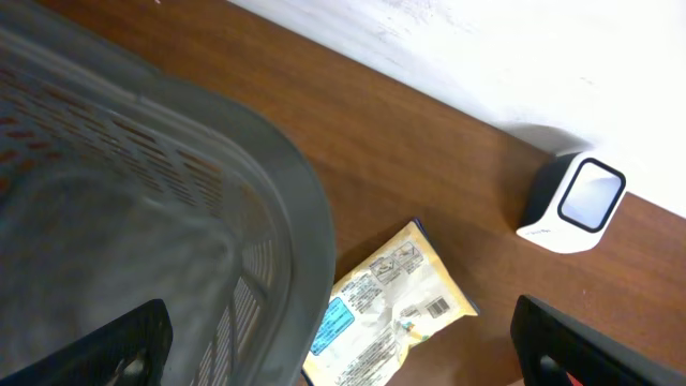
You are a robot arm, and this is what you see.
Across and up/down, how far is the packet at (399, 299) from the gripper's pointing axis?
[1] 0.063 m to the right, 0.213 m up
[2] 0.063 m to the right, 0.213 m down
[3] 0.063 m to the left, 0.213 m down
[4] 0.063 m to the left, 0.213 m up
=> [2]
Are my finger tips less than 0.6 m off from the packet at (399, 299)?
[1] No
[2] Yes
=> [2]
